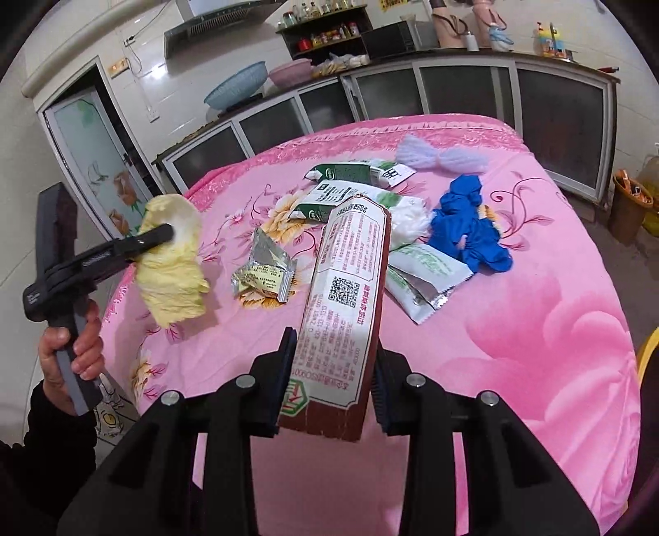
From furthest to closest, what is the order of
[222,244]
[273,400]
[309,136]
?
[309,136], [222,244], [273,400]

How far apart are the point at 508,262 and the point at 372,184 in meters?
0.224

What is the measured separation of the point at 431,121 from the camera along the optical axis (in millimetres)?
519

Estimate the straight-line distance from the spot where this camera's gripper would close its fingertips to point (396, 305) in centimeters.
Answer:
9.6

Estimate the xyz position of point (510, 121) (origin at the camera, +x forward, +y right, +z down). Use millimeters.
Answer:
(826, 868, -699)

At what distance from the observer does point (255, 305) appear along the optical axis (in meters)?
0.256

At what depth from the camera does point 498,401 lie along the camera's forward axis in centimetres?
6.0

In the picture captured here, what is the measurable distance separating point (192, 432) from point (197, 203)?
635 mm

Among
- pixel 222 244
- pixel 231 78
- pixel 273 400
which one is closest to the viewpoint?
pixel 273 400

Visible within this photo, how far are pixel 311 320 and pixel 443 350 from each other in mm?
123

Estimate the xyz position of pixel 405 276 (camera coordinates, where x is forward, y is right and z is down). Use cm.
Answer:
(20.1, 6.2, 0.7)

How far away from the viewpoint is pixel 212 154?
4.462ft

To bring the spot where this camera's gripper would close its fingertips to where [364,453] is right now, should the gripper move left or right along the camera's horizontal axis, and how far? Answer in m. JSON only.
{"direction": "right", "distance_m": 0.021}

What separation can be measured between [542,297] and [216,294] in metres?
0.352

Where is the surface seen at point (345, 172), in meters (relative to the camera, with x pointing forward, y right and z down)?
(0.374, 0.024, -0.147)

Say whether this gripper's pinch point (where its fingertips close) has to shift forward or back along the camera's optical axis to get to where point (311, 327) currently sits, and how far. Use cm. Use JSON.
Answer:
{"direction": "back", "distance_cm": 4.1}

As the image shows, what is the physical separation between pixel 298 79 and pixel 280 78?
134 millimetres

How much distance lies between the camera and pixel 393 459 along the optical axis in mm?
118

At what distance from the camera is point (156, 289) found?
19.0cm

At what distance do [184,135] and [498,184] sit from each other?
215.0cm

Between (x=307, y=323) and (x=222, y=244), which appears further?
(x=222, y=244)

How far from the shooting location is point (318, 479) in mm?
119

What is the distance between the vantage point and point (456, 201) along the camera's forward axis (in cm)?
24.8

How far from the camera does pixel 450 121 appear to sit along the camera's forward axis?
1.618ft

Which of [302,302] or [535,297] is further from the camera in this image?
[302,302]

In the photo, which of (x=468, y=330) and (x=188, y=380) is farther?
(x=188, y=380)

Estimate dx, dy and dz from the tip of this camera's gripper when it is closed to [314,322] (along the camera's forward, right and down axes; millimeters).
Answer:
(-39, -6, -17)
